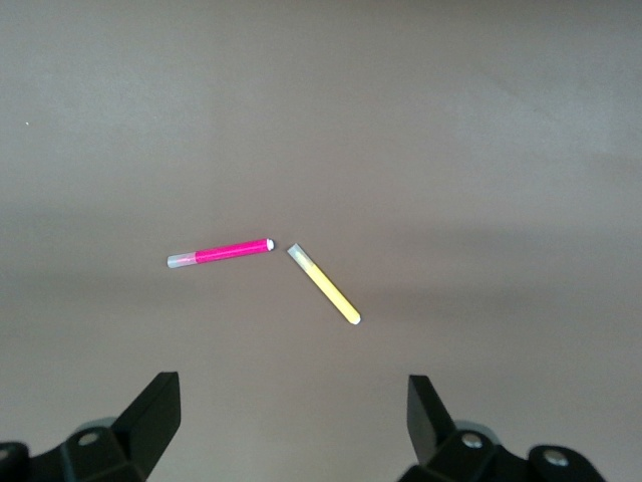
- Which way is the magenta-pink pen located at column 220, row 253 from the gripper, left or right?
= left
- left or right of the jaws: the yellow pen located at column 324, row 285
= right
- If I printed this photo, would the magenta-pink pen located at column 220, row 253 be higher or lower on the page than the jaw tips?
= higher
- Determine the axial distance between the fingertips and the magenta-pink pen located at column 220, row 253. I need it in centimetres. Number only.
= 32.6
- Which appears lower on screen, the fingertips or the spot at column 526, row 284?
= the fingertips
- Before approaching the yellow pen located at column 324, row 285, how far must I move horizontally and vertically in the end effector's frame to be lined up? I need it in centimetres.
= right: 1.5 and down: 3.4
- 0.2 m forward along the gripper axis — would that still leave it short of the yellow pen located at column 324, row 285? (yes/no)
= yes
